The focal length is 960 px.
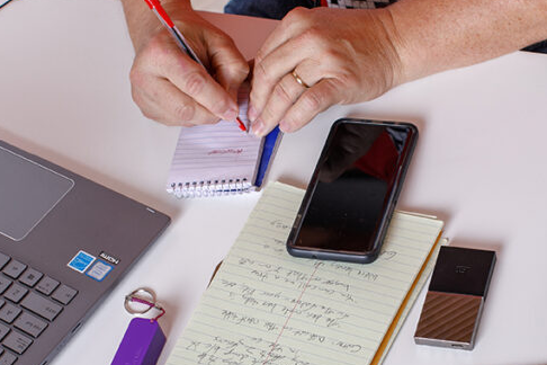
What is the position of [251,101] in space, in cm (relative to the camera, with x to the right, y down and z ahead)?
(-2, -9, 110)

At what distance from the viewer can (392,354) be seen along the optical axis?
934mm

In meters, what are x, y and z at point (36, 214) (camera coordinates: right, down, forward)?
(-0.26, 0.04, 1.12)

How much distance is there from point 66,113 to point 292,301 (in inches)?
17.1

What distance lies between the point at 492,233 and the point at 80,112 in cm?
55

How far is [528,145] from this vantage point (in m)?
1.05

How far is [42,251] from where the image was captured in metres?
1.08

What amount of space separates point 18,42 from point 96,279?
17.1 inches

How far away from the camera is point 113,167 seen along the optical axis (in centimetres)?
117

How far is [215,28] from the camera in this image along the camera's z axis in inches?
46.8

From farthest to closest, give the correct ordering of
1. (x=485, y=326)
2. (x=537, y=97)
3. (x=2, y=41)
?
(x=2, y=41) > (x=537, y=97) > (x=485, y=326)

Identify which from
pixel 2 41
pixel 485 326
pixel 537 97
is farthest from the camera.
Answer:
pixel 2 41

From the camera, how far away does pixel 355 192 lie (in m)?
1.04

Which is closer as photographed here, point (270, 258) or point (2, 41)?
point (270, 258)

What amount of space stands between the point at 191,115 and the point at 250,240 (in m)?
0.18

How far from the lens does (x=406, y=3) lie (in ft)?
3.71

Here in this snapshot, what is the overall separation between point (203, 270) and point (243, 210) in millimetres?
86

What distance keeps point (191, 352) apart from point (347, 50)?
1.23 feet

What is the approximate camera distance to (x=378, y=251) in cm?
99

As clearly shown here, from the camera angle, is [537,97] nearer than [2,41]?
Yes

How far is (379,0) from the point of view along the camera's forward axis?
1.29 metres

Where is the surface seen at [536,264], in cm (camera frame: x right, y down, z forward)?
(27, 8, 96)
